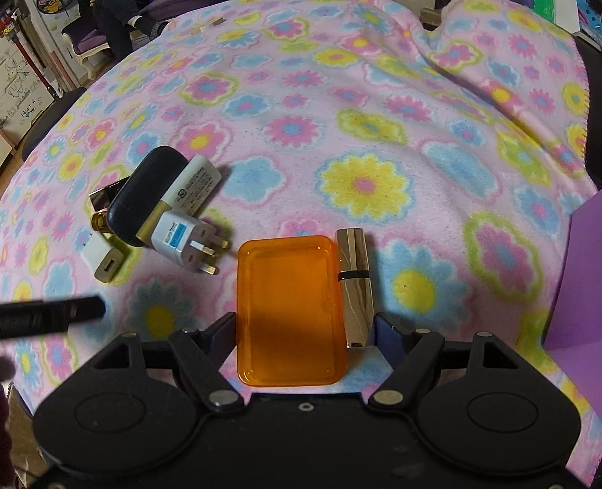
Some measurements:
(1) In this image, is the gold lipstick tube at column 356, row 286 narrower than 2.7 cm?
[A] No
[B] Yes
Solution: B
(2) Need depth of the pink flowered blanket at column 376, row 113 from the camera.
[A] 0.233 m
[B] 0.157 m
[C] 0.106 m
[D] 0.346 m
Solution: A
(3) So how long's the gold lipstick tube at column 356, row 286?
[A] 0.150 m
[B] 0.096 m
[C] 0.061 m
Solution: C
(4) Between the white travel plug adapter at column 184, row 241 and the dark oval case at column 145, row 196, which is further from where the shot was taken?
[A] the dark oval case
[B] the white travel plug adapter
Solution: A
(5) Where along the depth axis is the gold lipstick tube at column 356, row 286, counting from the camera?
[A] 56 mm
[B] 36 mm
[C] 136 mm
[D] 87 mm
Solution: C
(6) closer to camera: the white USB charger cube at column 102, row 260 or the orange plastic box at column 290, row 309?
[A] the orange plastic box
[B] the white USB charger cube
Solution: A
